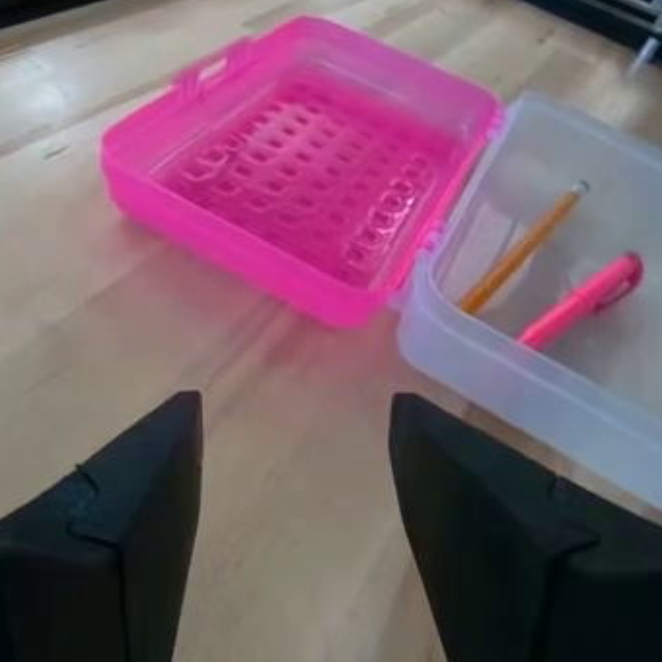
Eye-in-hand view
Which direction, left or right, would you tug the orange pencil located at 526,246 to get it nearer the middle of the image?
Left
Cropping away the half of the image without the orange pencil located at 526,246, which half would be kept, right or left?
Right
Laying a cloth over one half of the frame, right or left, which half leaves the pink pen located at 579,300 uncovered?
Left
